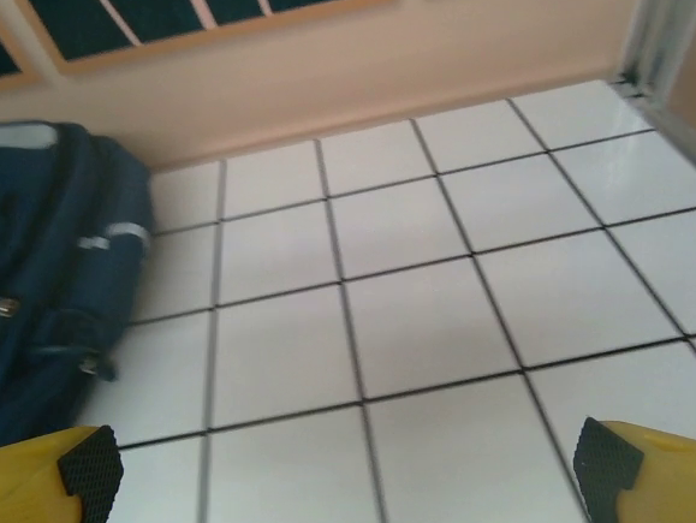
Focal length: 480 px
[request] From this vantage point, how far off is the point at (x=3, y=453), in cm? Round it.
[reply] It's roughly 8 cm from the lens.
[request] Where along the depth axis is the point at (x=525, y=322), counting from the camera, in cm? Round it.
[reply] It's about 31 cm away.
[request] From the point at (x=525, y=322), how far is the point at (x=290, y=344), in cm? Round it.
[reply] ~16 cm
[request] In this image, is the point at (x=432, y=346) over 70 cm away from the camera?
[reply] No
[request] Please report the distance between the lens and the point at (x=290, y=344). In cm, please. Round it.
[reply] Estimated at 33 cm.
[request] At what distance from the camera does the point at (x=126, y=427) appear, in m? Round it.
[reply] Roughly 0.30 m from the viewpoint.
